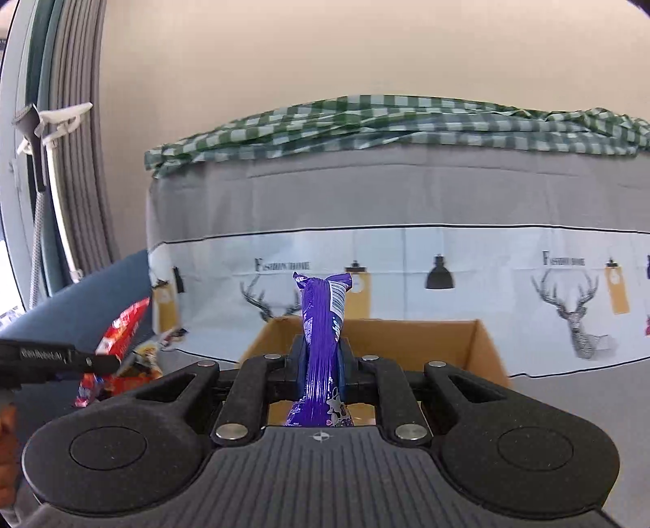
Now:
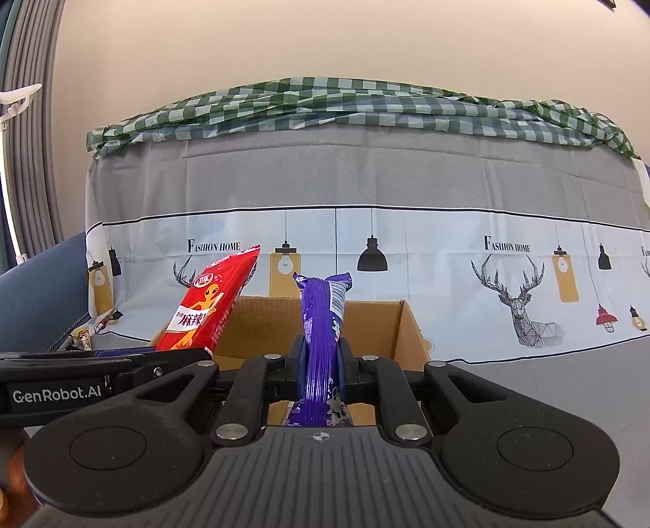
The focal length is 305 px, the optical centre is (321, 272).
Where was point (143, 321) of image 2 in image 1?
[210, 339]
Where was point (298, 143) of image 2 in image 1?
[364, 163]
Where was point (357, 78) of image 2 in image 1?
[412, 95]
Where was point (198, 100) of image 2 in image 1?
[258, 120]
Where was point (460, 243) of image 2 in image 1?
[522, 259]
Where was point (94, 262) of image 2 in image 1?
[159, 281]
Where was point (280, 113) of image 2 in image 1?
[344, 133]
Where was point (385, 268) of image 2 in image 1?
[452, 286]
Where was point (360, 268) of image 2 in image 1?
[428, 286]
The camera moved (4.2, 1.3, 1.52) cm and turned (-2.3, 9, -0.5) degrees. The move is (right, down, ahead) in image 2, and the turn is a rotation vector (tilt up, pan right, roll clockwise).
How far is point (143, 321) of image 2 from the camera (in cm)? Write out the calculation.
In image 1: (210, 339)
Lens distortion: too large to triangulate
Estimated depth: about 53.9 cm
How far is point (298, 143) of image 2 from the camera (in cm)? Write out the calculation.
In image 1: (364, 163)
Lens distortion: too large to triangulate
Estimated depth: about 56.9 cm
